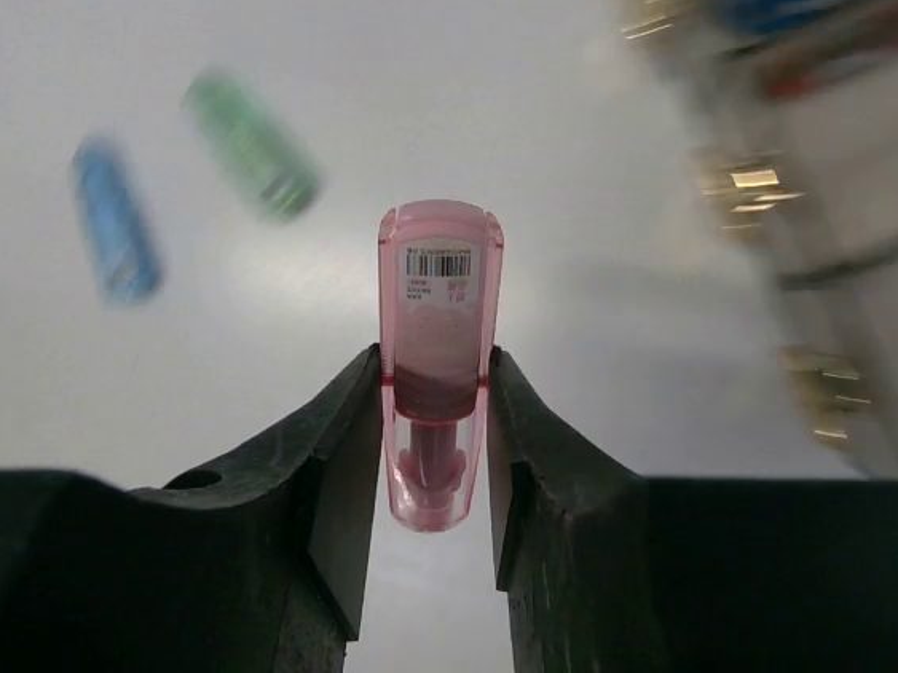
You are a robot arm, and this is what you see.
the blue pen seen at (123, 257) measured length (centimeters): 8.6
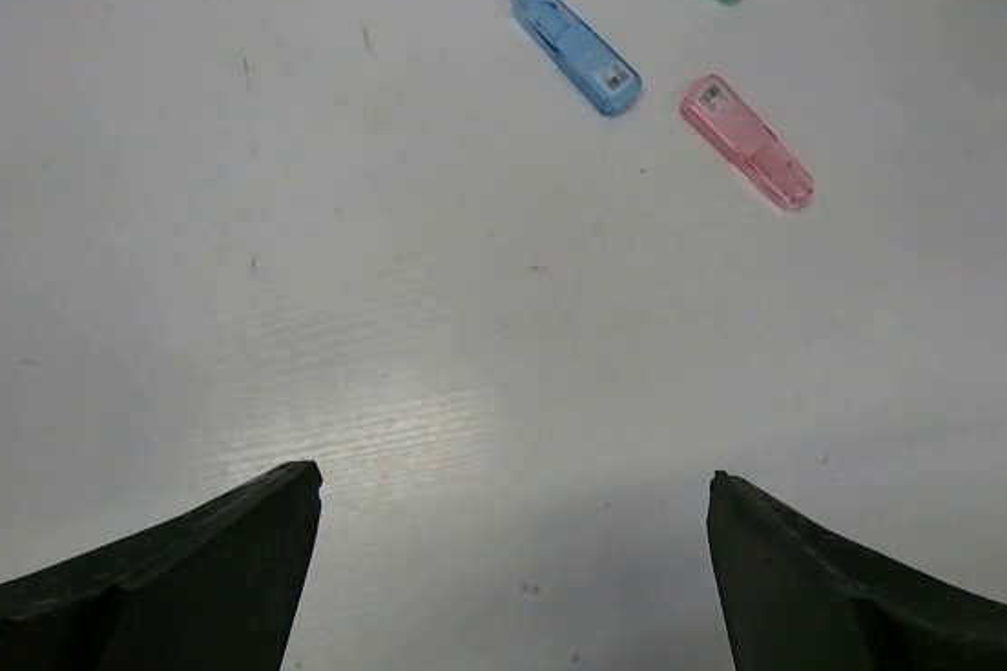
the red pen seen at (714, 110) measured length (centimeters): 8.6
